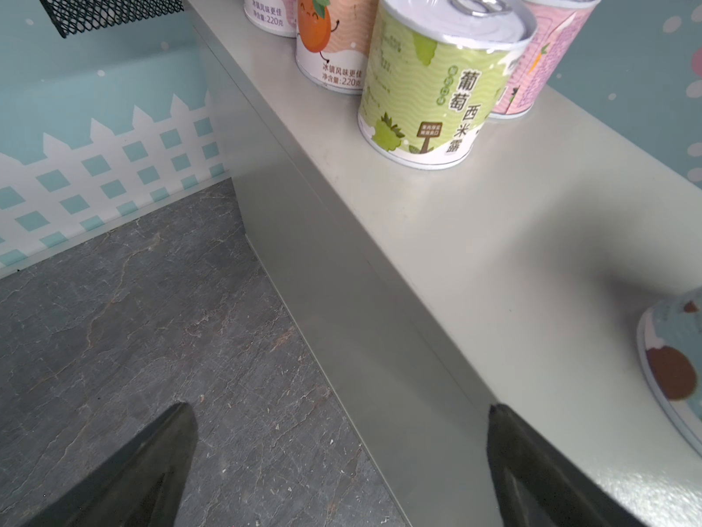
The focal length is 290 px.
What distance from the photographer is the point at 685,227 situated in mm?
178

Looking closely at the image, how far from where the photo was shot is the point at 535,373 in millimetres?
122

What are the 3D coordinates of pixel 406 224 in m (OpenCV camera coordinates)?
(0.028, -0.019, 0.150)

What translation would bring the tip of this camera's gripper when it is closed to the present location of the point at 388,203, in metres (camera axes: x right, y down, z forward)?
(0.024, -0.078, 0.059)

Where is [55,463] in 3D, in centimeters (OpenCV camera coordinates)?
(-36.1, 22.8, 35.0)

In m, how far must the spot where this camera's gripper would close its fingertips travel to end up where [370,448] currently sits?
0.35

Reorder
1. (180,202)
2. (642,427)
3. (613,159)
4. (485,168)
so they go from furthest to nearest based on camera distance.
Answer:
(180,202), (613,159), (485,168), (642,427)

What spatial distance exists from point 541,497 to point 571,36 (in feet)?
0.72

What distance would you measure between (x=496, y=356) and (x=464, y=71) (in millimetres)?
114

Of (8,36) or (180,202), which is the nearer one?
(8,36)

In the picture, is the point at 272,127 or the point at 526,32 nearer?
the point at 526,32

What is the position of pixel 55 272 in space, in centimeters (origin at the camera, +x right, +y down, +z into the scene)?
(-47.8, 1.4, 45.4)

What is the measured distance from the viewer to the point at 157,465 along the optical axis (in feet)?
0.25

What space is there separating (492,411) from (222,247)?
509 millimetres

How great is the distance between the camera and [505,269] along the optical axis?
145 millimetres

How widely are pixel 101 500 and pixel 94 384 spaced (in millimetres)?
463

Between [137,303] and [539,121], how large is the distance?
54.9 centimetres

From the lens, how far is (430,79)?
0.436 feet

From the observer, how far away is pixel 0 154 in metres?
0.37

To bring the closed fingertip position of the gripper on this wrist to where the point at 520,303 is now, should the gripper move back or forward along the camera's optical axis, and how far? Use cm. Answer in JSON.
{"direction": "forward", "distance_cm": 4.1}

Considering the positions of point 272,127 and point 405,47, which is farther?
point 272,127

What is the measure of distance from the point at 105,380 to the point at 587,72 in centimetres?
89.1

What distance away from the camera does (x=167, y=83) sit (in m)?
0.45

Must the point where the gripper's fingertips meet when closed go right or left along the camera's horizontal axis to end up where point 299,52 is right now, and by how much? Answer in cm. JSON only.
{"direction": "left", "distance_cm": 3.0}

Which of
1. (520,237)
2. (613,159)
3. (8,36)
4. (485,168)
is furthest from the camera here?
(8,36)

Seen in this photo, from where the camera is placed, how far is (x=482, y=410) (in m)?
0.13

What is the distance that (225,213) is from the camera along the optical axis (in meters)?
0.55
